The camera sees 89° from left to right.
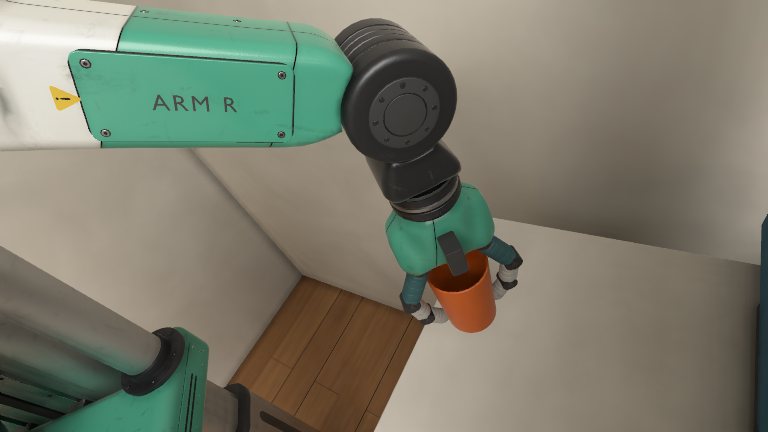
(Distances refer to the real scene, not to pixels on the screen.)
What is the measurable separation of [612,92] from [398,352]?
49.31 inches

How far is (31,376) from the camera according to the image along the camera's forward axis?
1.511 feet

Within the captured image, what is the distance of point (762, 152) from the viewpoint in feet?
1.583

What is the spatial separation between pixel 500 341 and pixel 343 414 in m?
1.169

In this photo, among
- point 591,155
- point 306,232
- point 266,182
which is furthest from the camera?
point 306,232

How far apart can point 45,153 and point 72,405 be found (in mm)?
863

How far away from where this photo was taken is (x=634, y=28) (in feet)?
1.466

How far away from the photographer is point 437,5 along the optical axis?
1.769 feet

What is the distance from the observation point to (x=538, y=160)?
2.178ft

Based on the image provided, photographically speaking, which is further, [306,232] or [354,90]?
[306,232]

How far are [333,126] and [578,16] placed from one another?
0.402m

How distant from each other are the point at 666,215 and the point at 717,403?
0.344 meters

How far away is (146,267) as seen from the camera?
4.368ft

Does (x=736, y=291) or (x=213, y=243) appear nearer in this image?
(x=736, y=291)

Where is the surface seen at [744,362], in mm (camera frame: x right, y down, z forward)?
(349, 142, 377)

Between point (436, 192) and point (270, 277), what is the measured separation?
163.9cm

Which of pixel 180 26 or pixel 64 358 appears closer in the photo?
pixel 180 26

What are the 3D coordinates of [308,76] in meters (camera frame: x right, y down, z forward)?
(-0.039, -0.072, 0.202)

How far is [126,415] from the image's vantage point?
0.474 meters

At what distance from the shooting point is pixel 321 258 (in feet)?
5.336

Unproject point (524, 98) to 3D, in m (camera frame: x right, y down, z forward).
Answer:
(0.211, -0.176, 0.585)

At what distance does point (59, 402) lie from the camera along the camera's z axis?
506mm

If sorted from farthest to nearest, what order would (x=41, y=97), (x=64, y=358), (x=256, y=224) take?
(x=256, y=224)
(x=64, y=358)
(x=41, y=97)
